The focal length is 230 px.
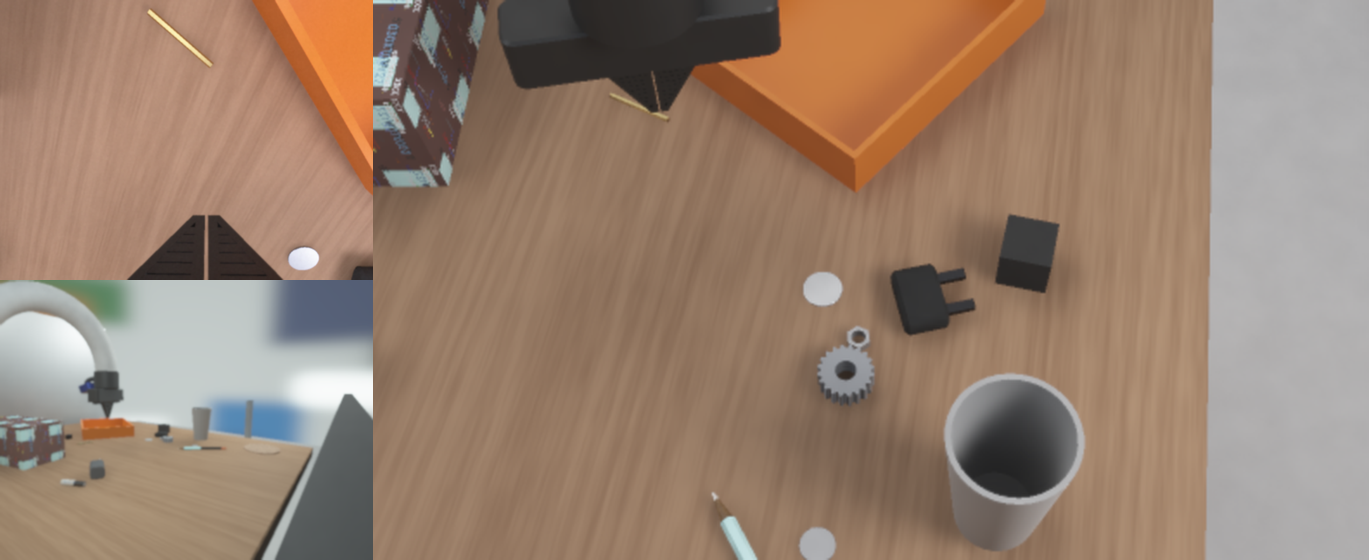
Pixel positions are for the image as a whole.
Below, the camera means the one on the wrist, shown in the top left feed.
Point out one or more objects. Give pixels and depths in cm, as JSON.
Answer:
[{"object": "coin", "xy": [303, 257], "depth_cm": 18.4}]

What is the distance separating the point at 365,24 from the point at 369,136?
2.67 inches

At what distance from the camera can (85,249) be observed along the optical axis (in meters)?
0.210

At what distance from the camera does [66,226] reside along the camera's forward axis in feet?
0.665

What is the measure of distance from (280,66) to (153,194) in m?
0.127

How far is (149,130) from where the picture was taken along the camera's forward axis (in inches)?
6.45

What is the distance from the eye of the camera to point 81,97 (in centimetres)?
16.1

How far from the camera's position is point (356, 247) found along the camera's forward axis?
177 millimetres

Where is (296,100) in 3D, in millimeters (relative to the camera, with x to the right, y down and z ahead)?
(70, -25, 144)

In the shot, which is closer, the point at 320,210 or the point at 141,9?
the point at 141,9

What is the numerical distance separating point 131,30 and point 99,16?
0.77 inches

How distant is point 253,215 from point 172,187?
66 mm

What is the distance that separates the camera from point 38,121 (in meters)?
0.171

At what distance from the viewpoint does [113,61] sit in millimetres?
150

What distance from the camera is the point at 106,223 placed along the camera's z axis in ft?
0.645

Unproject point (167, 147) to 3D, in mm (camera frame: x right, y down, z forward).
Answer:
(-13, 5, 166)
